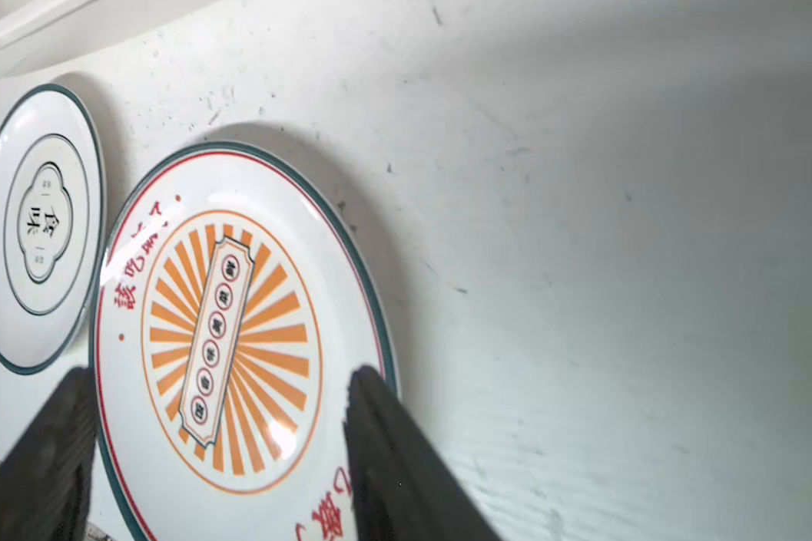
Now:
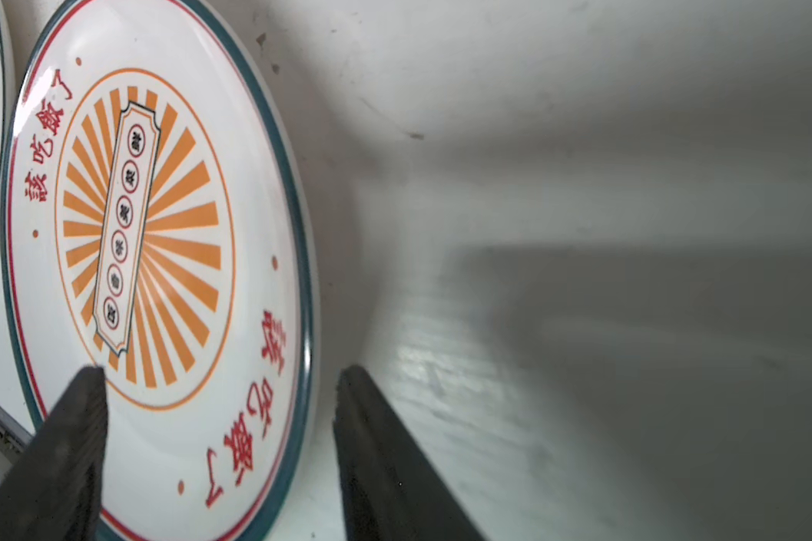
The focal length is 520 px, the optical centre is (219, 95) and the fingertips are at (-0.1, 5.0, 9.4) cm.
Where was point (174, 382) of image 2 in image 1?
[262, 470]
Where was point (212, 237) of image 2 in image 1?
[301, 352]
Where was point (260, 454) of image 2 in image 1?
[348, 523]
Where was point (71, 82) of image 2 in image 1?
[168, 213]
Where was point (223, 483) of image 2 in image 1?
out of view
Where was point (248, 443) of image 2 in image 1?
[336, 515]
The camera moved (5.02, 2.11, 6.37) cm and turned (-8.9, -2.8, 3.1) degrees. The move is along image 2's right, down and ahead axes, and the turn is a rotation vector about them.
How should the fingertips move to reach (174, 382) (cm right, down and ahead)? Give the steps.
Match in image 1: (262, 470)
Lens distortion: small
Corrected for the turn = (262, 470) rotated by (8.9, 2.8, -3.1) degrees = (299, 357)
Parallax in x = 299 - 174 = 125 px
Pixels from centre = 299 - 219 = 80 px
Depth = (focal length * move right - pixels from centre * move ahead) / parallax = (520 * 5.02 - 80 * 6.37) / 125 = (2610.4 - 509.6) / 125 = 2100.8 / 125 = 16.8 cm
Right of the camera: about -1.5 cm
Down from the camera: about 8.7 cm
From the fingertips = (right, down, depth) - fingertips = (-1.5, 8.7, 16.8) - (-0.1, 5.0, 9.4) = (-1.4, 3.7, 7.4) cm
Between the fingers? no
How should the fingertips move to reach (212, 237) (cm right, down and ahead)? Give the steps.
Match in image 1: (301, 352)
Lens distortion: small
Corrected for the turn = (301, 352) rotated by (8.9, 2.8, -3.1) degrees = (333, 255)
Parallax in x = 333 - 212 = 121 px
Pixels from centre = 333 - 219 = 114 px
Depth = (focal length * move right - pixels from centre * move ahead) / parallax = (520 * 5.02 - 114 * 6.37) / 121 = (2610.4 - 726.18) / 121 = 1884.22 / 121 = 15.6 cm
Right of the camera: about -0.2 cm
Down from the camera: about 4.0 cm
From the fingertips = (right, down, depth) - fingertips = (-0.2, 4.0, 15.6) - (-0.1, 5.0, 9.4) = (-0.1, -1.0, 6.2) cm
Between the fingers? no
